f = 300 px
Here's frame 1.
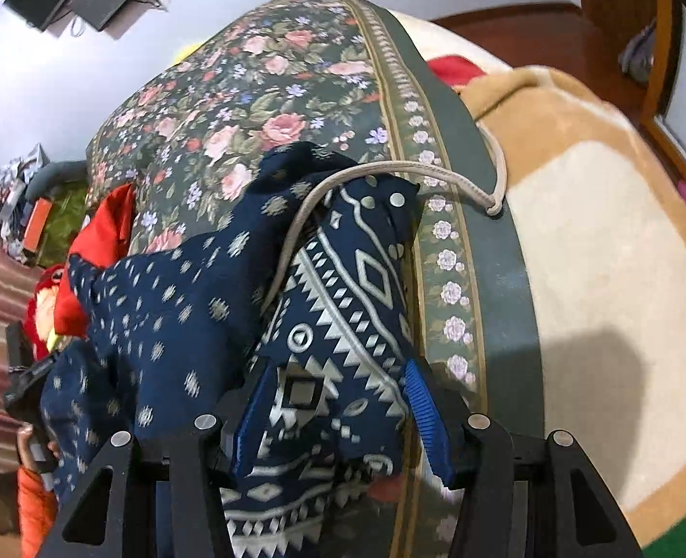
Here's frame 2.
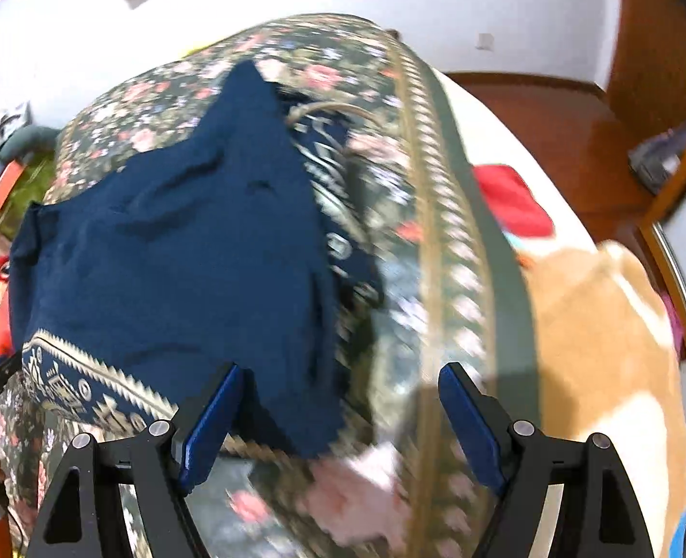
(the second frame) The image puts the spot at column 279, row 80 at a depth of 0.307m.
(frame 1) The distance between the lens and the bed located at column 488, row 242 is 0.141m.
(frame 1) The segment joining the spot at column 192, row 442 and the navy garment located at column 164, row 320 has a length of 0.114m.
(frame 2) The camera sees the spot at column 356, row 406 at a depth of 0.150m.
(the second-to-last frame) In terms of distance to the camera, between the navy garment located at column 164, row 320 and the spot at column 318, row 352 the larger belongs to the navy garment located at column 164, row 320.
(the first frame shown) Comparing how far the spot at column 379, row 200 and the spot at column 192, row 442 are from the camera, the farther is the spot at column 379, row 200.
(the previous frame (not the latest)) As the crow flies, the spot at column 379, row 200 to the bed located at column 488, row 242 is 0.061m.
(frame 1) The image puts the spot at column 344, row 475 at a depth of 0.105m.
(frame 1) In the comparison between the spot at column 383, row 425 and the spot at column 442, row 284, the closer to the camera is the spot at column 383, row 425.
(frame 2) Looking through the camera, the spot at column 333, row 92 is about 0.313m away.
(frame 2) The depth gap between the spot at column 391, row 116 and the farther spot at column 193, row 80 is 0.101m.
